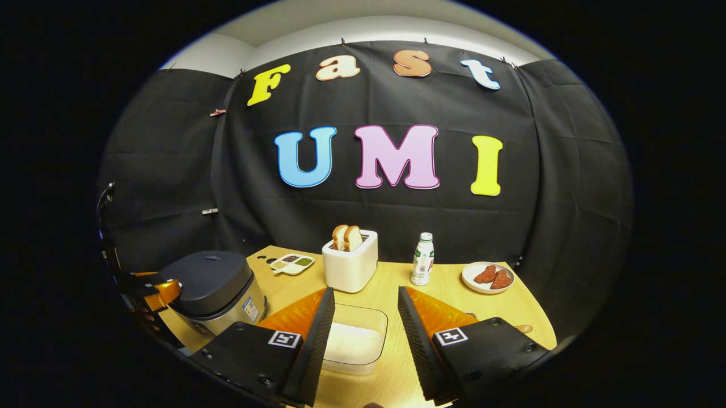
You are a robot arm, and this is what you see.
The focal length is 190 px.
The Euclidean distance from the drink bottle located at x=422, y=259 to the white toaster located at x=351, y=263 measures 22.0 cm.
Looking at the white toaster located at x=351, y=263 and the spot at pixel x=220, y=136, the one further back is the spot at pixel x=220, y=136.
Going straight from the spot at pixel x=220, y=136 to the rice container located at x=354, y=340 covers 138.5 cm.
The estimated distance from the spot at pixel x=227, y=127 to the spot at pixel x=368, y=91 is 95.6 cm.
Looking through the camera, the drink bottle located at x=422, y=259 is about 53.2 cm away.
